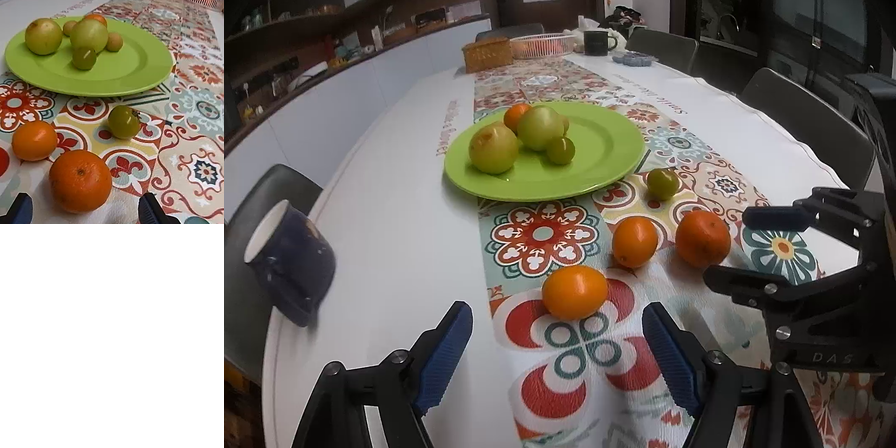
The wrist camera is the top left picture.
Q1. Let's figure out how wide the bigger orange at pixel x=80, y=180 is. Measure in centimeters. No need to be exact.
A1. Approximately 4 cm.

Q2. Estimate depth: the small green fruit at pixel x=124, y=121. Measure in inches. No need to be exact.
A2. Approximately 7 in.

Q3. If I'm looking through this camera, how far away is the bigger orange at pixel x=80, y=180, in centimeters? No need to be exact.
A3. Approximately 12 cm.

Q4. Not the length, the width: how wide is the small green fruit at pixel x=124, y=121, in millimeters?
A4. Approximately 28 mm.

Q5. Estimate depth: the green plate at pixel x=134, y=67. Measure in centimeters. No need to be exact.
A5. Approximately 25 cm.

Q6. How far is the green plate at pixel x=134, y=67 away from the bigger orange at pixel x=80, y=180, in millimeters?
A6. Approximately 184 mm.

